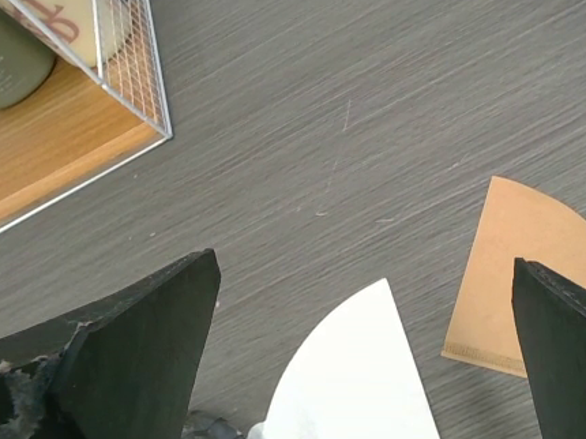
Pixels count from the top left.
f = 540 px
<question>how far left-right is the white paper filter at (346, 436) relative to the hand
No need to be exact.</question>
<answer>left: 1cm</answer>
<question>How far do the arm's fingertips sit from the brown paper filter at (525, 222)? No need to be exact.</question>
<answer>20cm</answer>
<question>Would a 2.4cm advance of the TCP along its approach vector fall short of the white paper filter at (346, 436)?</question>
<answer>nope</answer>
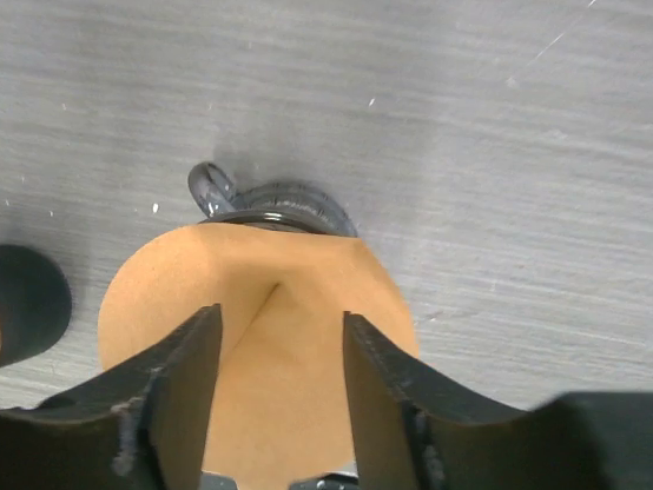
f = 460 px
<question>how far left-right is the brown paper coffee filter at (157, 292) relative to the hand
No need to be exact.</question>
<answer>left: 4cm</answer>
